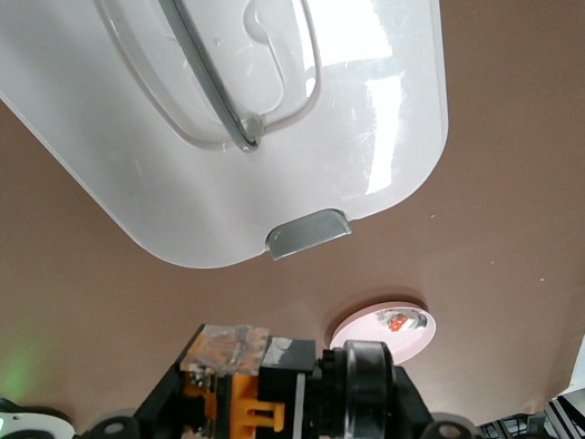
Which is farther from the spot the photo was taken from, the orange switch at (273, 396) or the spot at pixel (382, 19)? the spot at pixel (382, 19)
